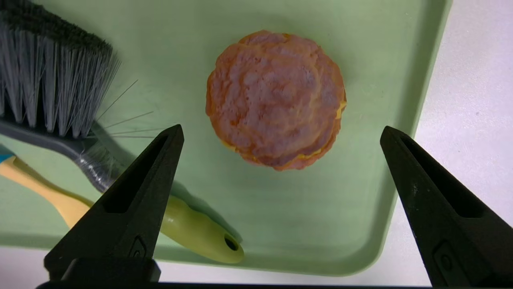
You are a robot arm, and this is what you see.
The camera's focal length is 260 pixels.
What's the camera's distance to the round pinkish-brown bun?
roughly 108 mm

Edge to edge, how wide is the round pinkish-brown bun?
roughly 66 mm

